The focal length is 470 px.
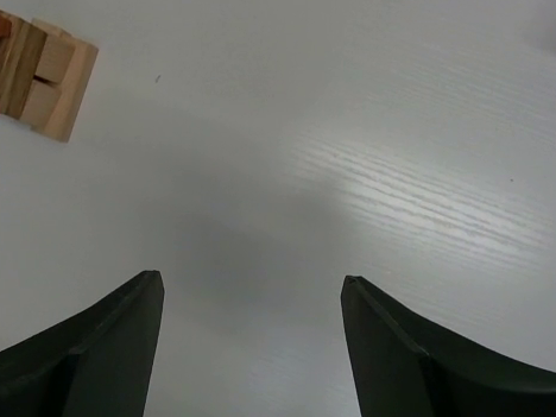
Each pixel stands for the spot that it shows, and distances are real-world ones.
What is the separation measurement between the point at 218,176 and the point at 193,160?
22mm

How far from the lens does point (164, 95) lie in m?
0.34

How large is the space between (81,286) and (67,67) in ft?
0.54

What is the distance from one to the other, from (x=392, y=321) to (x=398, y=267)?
0.23m

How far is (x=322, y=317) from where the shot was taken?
1.095ft

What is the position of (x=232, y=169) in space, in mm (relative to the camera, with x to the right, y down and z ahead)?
(-33, -28, 336)

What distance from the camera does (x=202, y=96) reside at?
33.6cm

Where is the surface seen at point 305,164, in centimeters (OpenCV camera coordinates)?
(1.9, -3.1, 33.1)

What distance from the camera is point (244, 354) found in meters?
0.34

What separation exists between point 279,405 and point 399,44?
0.882 feet

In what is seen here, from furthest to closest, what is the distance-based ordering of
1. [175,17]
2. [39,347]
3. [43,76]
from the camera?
[175,17] > [43,76] > [39,347]

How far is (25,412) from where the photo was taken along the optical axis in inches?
2.43

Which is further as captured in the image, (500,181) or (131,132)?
(131,132)

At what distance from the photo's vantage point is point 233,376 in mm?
342

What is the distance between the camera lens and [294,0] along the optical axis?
32.8 centimetres

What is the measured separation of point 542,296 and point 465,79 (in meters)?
0.15

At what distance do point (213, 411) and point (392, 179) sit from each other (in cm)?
21.5

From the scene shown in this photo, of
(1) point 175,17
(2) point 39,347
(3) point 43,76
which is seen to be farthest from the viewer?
(1) point 175,17

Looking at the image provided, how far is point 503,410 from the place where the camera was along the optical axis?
0.176 ft

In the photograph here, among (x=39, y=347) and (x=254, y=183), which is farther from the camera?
(x=254, y=183)

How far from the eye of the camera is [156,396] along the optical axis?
0.35 m

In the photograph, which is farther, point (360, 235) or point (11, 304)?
point (11, 304)

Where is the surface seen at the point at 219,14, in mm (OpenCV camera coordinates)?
(-42, -138, 333)
